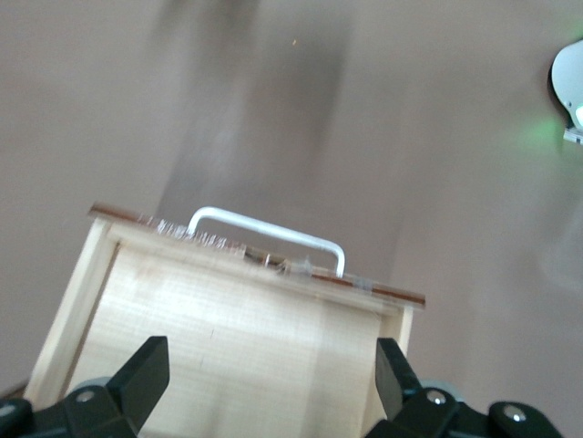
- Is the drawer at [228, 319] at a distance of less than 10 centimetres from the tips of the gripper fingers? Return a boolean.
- False
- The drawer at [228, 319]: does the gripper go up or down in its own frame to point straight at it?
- Down
